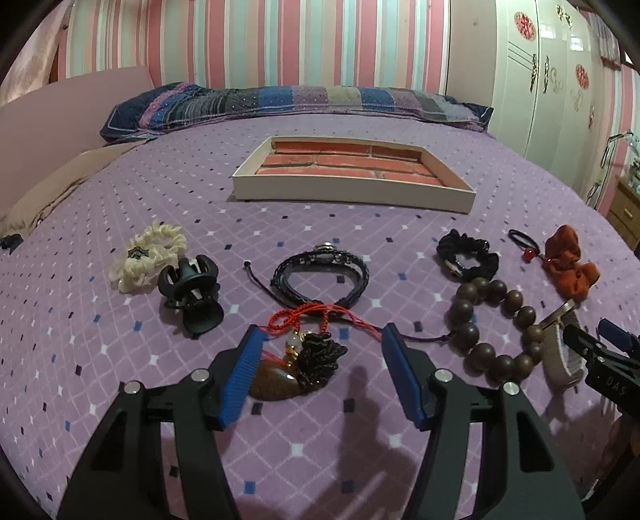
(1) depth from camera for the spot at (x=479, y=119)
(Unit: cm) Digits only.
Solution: 105.0
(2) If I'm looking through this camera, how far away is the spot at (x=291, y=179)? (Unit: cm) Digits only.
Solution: 29.1
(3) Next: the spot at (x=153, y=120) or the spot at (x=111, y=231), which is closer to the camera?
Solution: spot at (x=111, y=231)
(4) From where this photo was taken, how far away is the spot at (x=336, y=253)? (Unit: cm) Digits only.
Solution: 20.3
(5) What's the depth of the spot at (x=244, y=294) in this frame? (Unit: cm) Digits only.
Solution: 18.8
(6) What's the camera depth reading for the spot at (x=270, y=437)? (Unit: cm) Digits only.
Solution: 11.1
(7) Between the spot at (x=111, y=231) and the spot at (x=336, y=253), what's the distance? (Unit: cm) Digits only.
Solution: 32.3
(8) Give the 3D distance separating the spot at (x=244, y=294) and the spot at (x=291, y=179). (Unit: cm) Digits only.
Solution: 16.6
